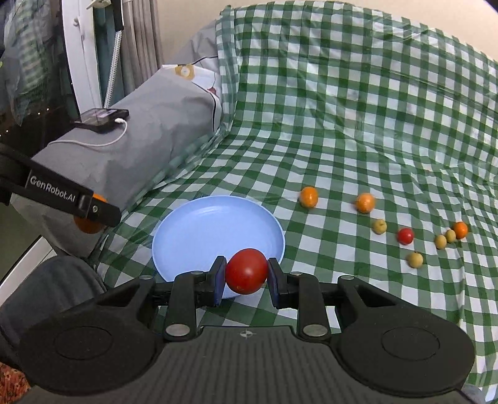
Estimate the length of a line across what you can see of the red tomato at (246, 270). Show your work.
Real span ≈ 2.8 cm
Edge pixels: (246, 248), (246, 294)
Apparent span = 294 - 248 = 46 px
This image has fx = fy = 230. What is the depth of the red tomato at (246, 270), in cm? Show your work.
Depth = focal length × real span / apparent span = 230 × 2.8 / 46 = 14.0 cm
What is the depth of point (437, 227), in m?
0.37
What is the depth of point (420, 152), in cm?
52.5
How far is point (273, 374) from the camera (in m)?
0.04
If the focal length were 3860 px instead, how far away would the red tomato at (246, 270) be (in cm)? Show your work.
Depth = focal length × real span / apparent span = 3860 × 2.8 / 46 = 235.0 cm
